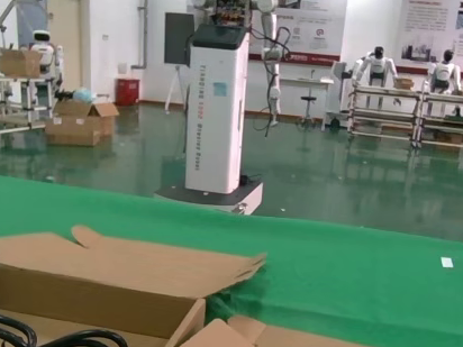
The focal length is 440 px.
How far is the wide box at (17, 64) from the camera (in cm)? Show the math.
Real size ≈ 28.4 cm
Edges: (17, 76), (19, 49)
Size in the image = √((19 - 17)² + (76 - 49)²) = 27 px
Distance = focal length × real size / size in the image = 440 × 28.4 / 27 = 462.8 cm
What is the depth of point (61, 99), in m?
5.13
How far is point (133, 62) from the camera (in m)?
7.12
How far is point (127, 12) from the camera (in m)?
6.82
